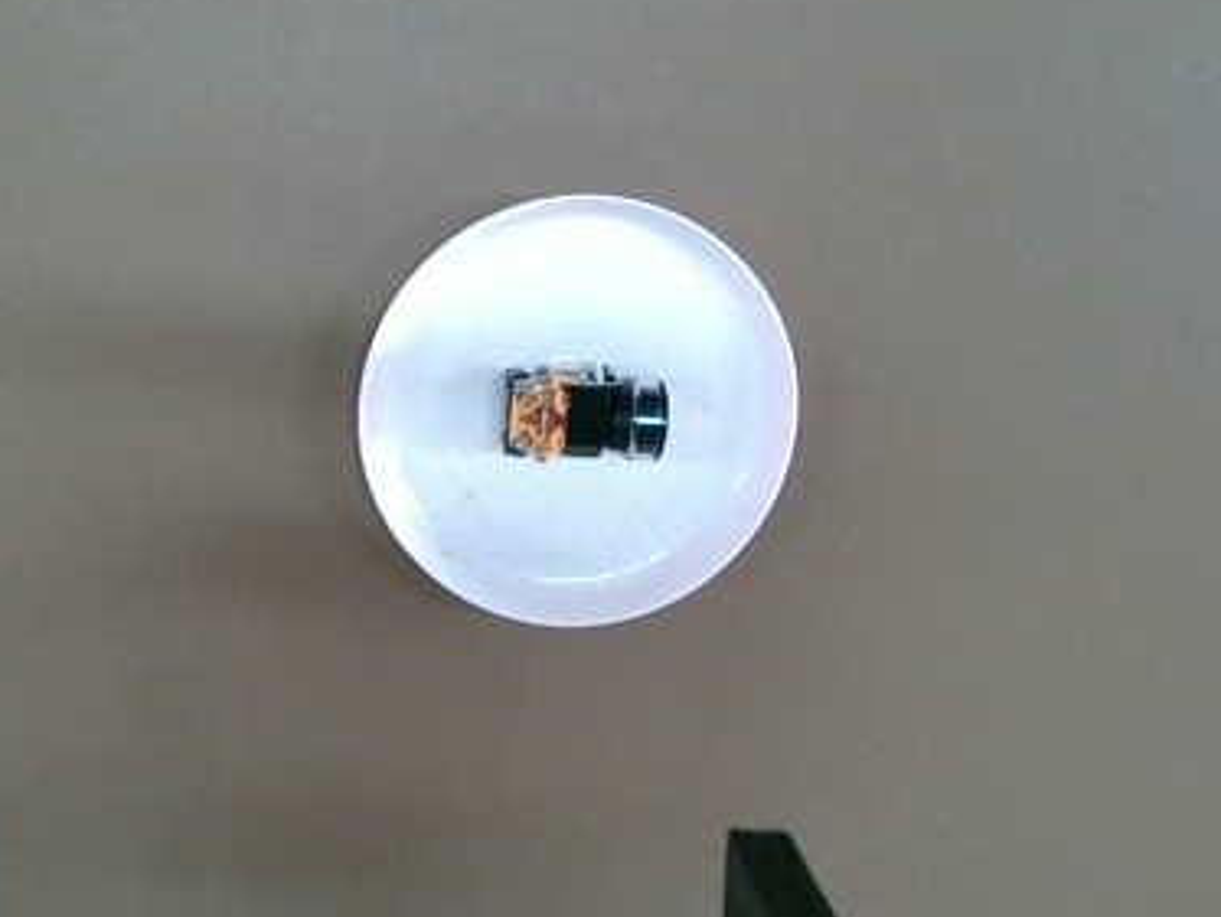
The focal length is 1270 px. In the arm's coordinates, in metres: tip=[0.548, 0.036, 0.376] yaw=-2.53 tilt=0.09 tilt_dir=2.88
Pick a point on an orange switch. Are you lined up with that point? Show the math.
Orange switch: at (579, 412)
Going straight down, the gripper lands at: (361, 375)
Gap right in the picture: about 0.088 m
Gap up in the picture: about -0.012 m
Picture right, in the arm's axes = (cos(yaw), sin(yaw)) = (cos(-2.53), sin(-2.53)) = (-0.819, -0.574)
Picture up, in the arm's axes = (-sin(yaw), cos(yaw)) = (0.574, -0.819)
Move = gap right * picture right + gap up * picture up = 0.088 * (-0.819, -0.574) + (-0.012) * (0.574, -0.819) = (-0.079, -0.041) m
Target = tip + move = (0.548, 0.036) + (-0.079, -0.041) = (0.469, -0.005) m
Length of the move = sqrt((-0.079)^2 + (-0.041)^2) = 0.089 m
Lined up (within 0.02 m)? 0.089 >= 0.02, so no
